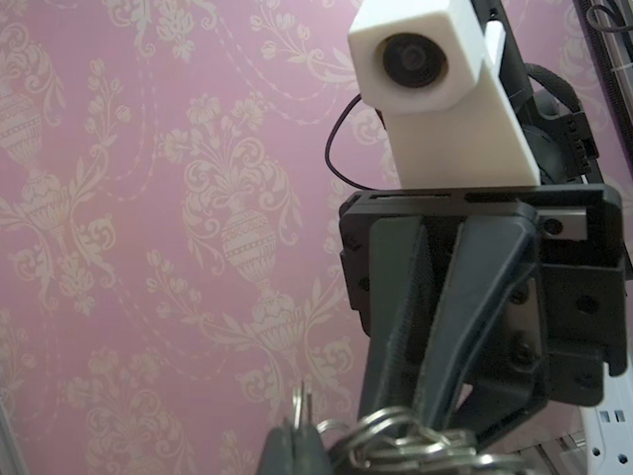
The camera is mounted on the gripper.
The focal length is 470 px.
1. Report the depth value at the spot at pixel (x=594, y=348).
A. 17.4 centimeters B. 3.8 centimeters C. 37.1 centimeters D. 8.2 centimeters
A
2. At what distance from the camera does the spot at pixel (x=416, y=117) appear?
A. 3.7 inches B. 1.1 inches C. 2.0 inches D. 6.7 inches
D
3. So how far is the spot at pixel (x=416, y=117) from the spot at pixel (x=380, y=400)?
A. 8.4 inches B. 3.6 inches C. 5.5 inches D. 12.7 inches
B
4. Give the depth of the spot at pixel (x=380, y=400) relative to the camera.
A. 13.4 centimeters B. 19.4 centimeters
A
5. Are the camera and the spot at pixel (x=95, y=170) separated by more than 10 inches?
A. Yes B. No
A
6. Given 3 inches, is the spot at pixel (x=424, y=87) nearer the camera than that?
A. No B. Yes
A
